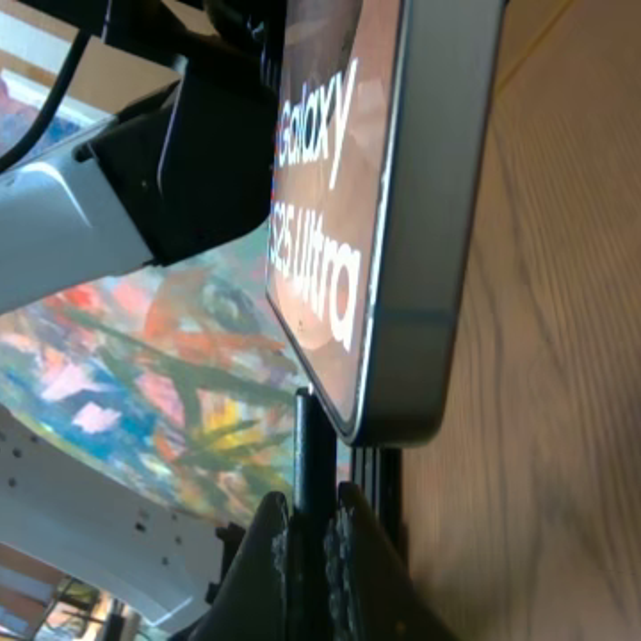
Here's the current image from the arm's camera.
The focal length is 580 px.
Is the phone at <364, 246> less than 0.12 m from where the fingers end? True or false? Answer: true
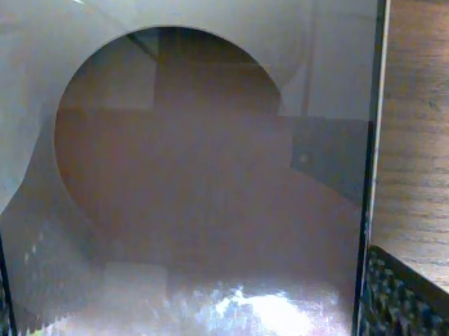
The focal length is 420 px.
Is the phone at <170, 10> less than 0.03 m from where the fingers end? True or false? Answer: false
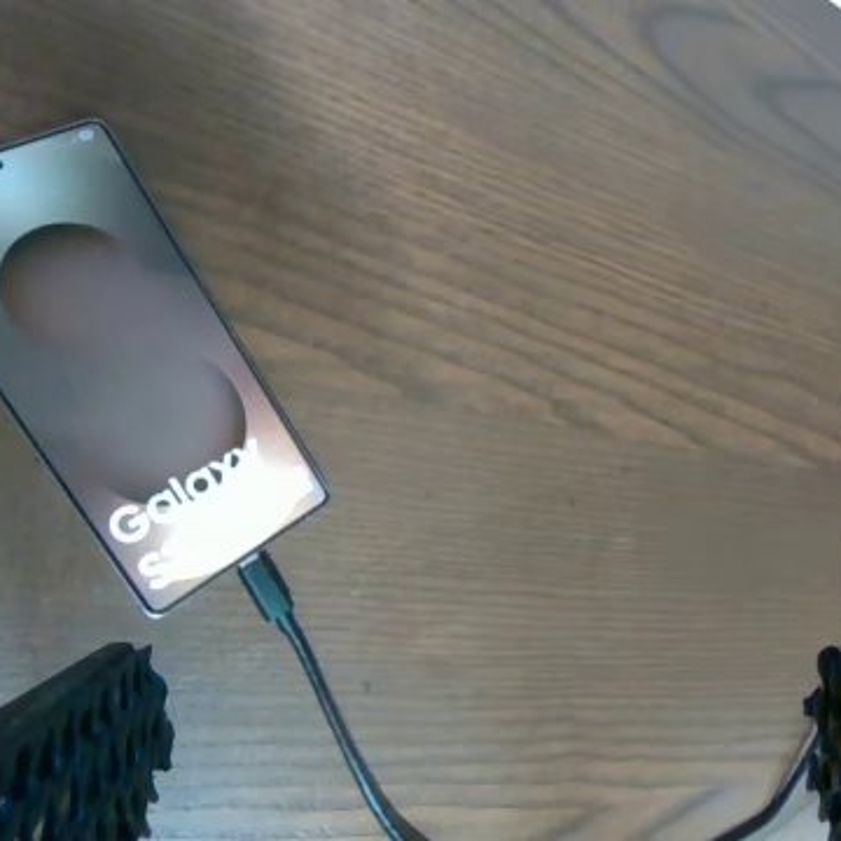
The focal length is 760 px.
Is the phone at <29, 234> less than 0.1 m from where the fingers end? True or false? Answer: false
